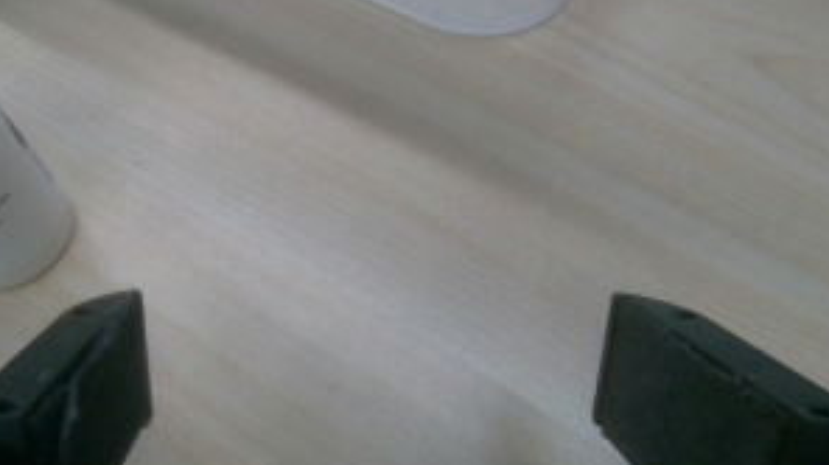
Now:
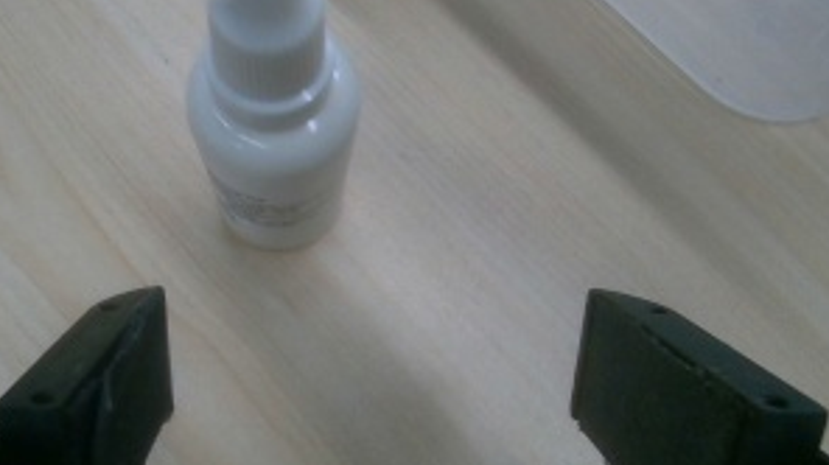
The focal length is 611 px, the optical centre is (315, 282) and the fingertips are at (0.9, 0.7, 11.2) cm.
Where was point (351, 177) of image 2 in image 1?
[78, 195]
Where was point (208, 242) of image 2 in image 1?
out of view
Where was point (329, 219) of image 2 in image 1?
[59, 240]
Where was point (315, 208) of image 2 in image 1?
out of view
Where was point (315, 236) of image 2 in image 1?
[47, 261]
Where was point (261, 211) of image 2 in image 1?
out of view
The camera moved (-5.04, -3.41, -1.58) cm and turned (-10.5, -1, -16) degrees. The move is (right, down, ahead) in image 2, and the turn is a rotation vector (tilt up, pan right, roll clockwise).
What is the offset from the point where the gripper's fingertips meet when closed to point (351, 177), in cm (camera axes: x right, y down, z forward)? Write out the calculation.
Same point in image 1: (78, 195)
Lens distortion: small
With the camera's turn undone = (78, 195) rotated by (10.5, 1, 16) degrees = (128, 14)
Disparity in x = 128 - 351 = -223 px
Pixels from centre = 128 - 315 = -187 px
Depth = (focal length * move right - pixels from centre * move ahead) / disparity = (611 * (-5.04) - (-187) * (-1.58)) / (-223) = (-3079.44 - 295.46) / (-223) = -3374.9 / (-223) = 15.1 cm
Right of the camera = (x - centre x) * depth / focal length = (351 - 315) * 15.1 / 611 = 0.9 cm
Down from the camera = (y - centre y) * depth / focal length = (177 - 282) * 15.1 / 611 = -2.6 cm
Offset = (right, down, depth) - fingertips = (0.9, -2.6, 15.1) - (0.9, 0.7, 11.2) = (0.0, -3.3, 3.9) cm
Would the fingertips close on that exact spot? no
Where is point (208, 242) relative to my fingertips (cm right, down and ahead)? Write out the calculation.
Same point in image 1: out of view, so can't triangulate
Depth by eye ≈ 14.9 cm
Right of the camera = (x - centre x) * depth / focal length = (208 - 315) * 14.9 / 611 = -2.6 cm
Down from the camera = (y - centre y) * depth / focal length = (242 - 282) * 14.9 / 611 = -1.0 cm
Offset = (right, down, depth) - fingertips = (-2.6, -1.0, 14.9) - (0.9, 0.7, 11.2) = (-3.5, -1.7, 3.7) cm
Would the fingertips close on that exact spot? no
